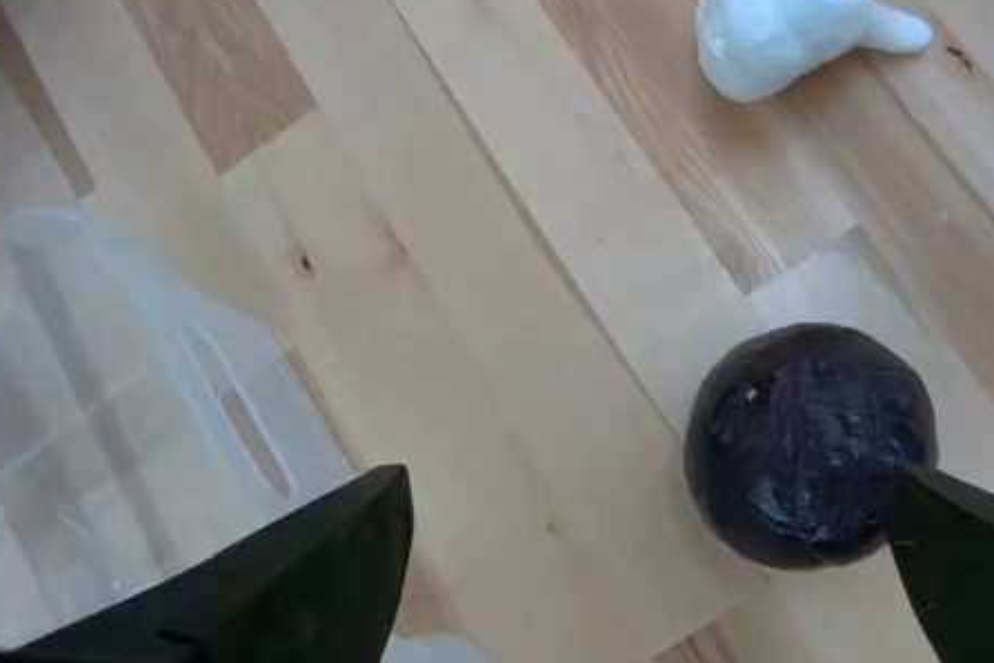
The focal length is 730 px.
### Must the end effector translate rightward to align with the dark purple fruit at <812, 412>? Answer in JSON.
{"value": true}

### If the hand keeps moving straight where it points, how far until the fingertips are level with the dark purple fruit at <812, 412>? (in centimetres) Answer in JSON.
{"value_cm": 6.7}

